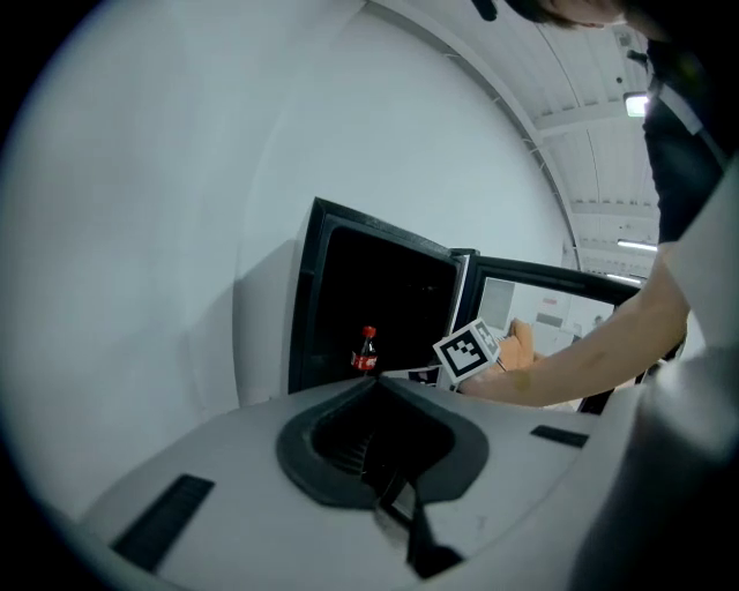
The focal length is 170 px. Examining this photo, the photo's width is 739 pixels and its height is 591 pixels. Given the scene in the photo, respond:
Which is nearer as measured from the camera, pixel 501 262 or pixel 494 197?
pixel 501 262

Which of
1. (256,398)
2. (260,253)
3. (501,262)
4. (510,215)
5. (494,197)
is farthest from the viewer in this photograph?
(510,215)

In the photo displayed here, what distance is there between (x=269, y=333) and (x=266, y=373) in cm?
17.3

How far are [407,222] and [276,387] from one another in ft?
2.958

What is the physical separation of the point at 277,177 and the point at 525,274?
75.9 centimetres

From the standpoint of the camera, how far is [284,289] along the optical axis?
1.892 feet

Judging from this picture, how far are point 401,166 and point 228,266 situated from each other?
2.539ft

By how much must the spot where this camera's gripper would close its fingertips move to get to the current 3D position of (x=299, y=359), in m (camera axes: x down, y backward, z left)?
(0.054, -0.152, 0.125)

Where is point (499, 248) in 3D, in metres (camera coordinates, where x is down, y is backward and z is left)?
(-0.336, -1.102, -0.947)

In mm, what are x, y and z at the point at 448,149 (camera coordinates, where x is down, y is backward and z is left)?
(-800, -753, -425)

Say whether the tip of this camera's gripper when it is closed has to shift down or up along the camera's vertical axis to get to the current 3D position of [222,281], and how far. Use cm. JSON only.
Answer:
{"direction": "up", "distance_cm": 9.2}

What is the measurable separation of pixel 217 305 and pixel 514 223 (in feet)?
6.308

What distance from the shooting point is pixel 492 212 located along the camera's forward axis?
1000 mm

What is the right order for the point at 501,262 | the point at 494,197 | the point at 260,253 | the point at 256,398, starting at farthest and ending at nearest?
the point at 494,197 > the point at 256,398 > the point at 260,253 > the point at 501,262

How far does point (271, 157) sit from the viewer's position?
458 mm

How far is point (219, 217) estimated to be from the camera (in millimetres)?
393

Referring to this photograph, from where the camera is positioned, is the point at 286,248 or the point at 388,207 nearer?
the point at 286,248

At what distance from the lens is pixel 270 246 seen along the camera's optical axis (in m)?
0.530

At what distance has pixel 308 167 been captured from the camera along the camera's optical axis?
52.3 cm

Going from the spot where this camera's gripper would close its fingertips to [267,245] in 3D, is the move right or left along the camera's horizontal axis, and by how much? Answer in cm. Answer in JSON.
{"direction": "left", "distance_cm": 35.8}

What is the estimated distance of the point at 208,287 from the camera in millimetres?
407

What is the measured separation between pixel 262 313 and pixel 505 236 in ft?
5.263

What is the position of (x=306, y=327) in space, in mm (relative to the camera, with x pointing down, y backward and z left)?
(52, -258, 100)

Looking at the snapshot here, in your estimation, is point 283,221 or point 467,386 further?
point 283,221

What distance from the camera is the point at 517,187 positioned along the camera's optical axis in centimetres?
112.8

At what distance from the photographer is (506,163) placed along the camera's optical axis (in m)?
1.010

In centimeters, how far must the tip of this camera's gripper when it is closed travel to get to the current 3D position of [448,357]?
16.4
